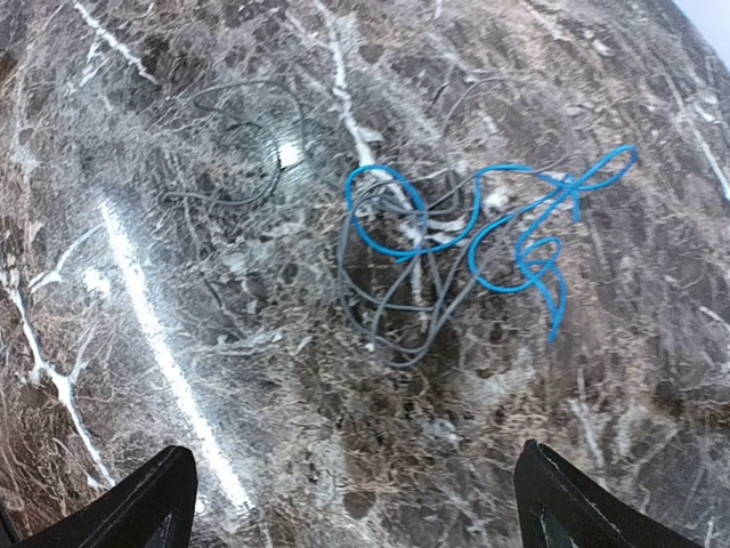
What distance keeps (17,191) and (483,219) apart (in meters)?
0.30

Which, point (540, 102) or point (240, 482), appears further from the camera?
point (540, 102)

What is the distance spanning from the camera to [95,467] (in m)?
0.17

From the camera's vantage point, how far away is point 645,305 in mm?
182

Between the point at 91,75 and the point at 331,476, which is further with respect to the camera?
the point at 91,75

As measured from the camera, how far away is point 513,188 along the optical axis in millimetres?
194

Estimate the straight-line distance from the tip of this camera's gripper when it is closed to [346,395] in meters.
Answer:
0.09

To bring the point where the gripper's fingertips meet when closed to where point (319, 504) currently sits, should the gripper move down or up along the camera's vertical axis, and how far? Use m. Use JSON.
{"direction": "down", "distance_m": 0.060}

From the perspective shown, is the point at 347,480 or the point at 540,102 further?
the point at 540,102

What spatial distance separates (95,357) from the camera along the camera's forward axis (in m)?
0.18

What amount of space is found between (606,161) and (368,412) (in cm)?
19.9

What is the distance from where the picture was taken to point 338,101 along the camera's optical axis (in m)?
0.20

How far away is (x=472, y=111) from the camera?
7.95 inches

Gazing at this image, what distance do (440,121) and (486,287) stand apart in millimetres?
93

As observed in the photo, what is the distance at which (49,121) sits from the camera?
0.21m

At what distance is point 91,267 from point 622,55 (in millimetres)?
384

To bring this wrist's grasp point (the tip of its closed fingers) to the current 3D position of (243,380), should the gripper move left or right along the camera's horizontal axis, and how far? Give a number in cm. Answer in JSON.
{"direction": "left", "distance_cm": 5.4}

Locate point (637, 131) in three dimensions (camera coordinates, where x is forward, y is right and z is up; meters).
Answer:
(0.200, 0.187, 0.095)

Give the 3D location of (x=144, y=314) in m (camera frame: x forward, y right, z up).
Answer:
(0.185, -0.110, -0.021)

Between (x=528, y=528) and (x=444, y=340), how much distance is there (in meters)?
0.11

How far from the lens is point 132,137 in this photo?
203mm

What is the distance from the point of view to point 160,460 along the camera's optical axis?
3.16 inches

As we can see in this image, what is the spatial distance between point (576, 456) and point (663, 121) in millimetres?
231

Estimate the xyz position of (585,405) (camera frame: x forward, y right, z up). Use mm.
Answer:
(174, 122, -69)

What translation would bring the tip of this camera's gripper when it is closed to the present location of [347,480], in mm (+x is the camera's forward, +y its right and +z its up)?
(77, -4, -46)
